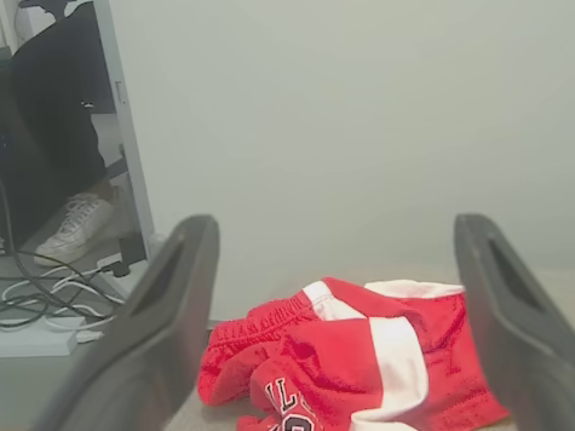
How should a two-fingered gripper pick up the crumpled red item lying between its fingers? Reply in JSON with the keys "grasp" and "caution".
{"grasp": "pinch a raised fold of the fabric and lift slowly", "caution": "it is soft and floppy, so expect it to sag and unfold"}
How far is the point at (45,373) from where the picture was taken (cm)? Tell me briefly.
125.4cm, roughly.
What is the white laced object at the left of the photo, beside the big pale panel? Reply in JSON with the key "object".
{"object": "shoe"}
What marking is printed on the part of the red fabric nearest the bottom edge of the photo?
White lettering with dark outlines
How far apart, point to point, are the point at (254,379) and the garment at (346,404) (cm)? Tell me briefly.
It comes to 5.7cm.
